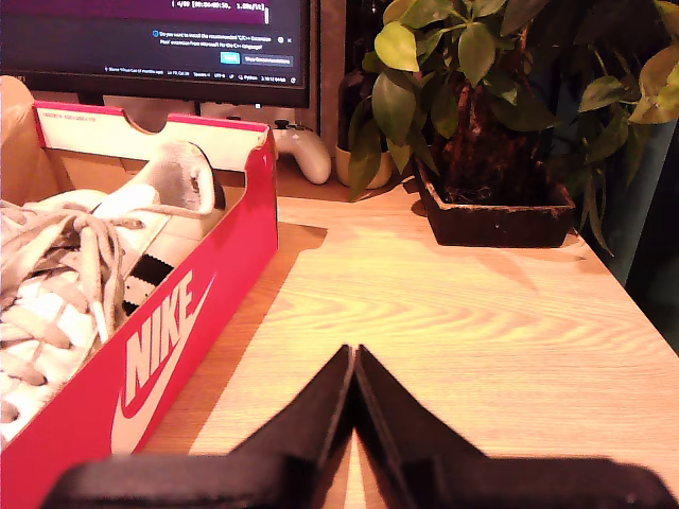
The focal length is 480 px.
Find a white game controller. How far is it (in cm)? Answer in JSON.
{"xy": [301, 147], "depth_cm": 54.6}
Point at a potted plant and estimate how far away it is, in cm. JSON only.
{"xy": [488, 139], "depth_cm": 46.3}
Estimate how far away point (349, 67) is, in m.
0.515
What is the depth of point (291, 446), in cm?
8.0
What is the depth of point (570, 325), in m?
0.350
